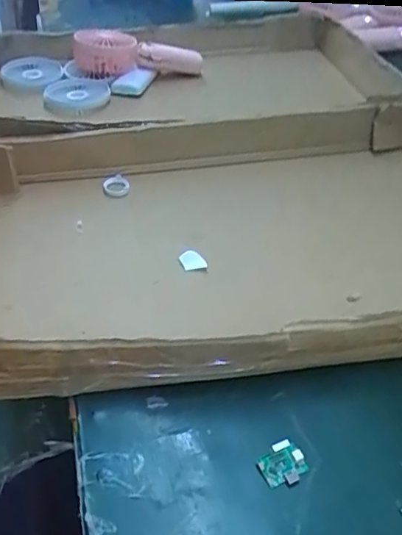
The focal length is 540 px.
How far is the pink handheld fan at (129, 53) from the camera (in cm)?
80.7
